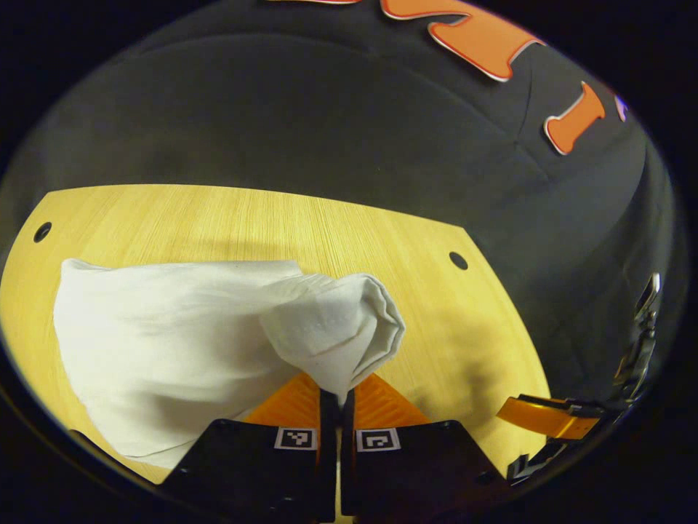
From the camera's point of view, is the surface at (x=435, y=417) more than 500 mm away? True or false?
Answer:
false
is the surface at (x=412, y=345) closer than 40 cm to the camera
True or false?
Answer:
true
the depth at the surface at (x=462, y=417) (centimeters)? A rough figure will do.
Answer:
20 cm from the camera.
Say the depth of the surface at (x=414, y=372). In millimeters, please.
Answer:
236 mm from the camera.
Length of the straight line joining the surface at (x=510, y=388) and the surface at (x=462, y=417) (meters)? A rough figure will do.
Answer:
My estimate is 0.12 m.
